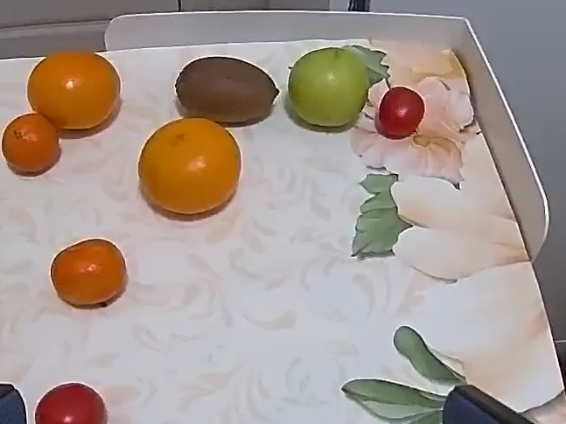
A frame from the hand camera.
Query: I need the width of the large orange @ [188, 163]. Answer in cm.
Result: ~5.8 cm.
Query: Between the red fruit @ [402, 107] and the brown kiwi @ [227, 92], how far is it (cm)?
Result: ~11.5 cm.
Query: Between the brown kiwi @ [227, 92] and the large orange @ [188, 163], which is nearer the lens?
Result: The large orange.
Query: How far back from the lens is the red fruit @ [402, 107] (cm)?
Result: ~41.3 cm.
